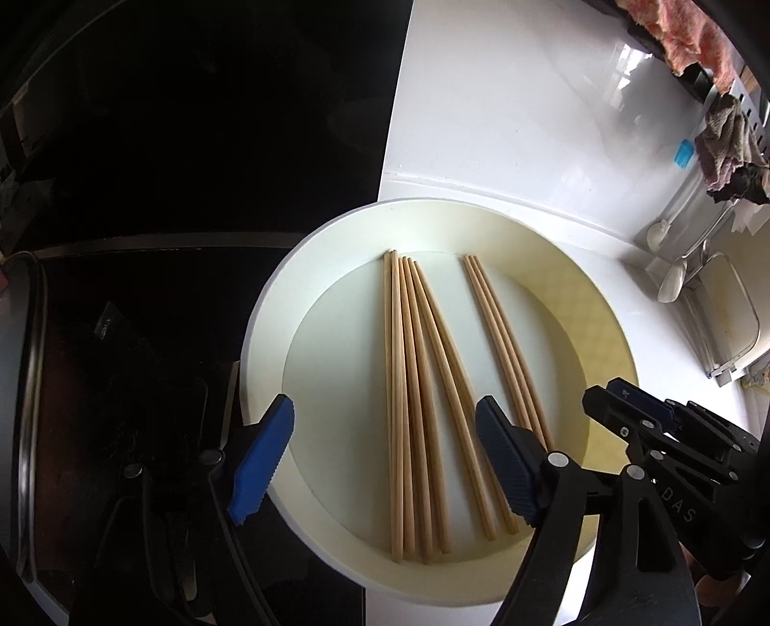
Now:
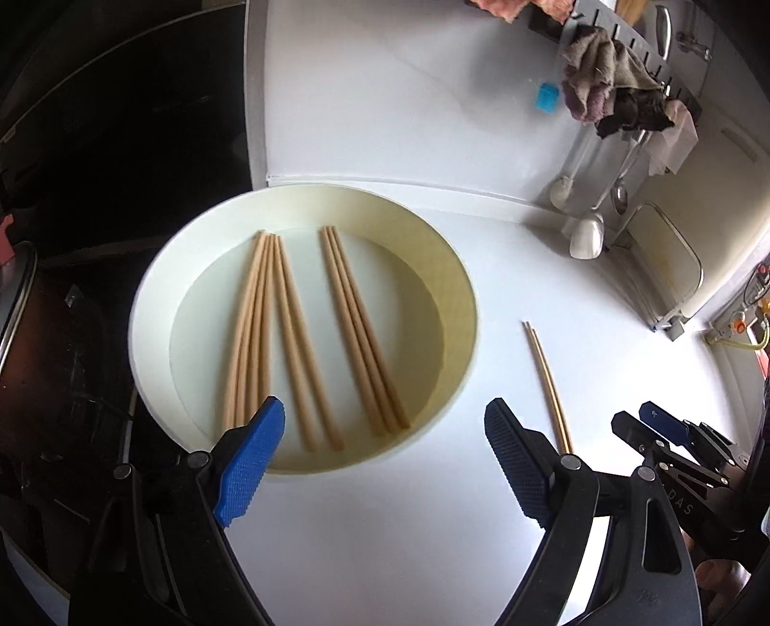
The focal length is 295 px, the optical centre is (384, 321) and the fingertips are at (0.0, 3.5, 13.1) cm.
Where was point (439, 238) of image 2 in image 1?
[588, 282]
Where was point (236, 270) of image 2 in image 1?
[366, 294]
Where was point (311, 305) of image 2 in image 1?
[464, 345]
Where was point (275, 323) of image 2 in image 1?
[428, 360]
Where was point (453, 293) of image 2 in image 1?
[599, 339]
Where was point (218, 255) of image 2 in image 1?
[343, 274]
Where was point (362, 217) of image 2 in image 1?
[507, 250]
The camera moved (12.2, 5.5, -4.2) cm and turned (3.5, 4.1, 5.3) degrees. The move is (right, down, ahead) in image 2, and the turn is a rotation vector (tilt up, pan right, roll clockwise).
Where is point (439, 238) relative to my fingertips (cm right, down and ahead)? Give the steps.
Match in image 1: (588, 282)
Lens distortion: too large to triangulate
Estimated depth ≈ 26.9 cm
Right of the camera ≈ 5.2 cm
Down from the camera ≈ -7.9 cm
Offset = (right, down, depth) - fingertips = (5.2, -7.9, 26.9) - (0.0, 3.5, 13.1) = (5.2, -11.4, 13.8) cm
Between the fingers? no
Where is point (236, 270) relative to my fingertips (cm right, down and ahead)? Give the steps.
Match in image 1: (366, 294)
Lens distortion: too large to triangulate
Estimated depth ≈ 27.6 cm
Right of the camera ≈ -15.4 cm
Down from the camera ≈ -5.3 cm
Offset = (right, down, depth) - fingertips = (-15.4, -5.3, 27.6) - (0.0, 3.5, 13.1) = (-15.4, -8.8, 14.5) cm
Between the fingers? no
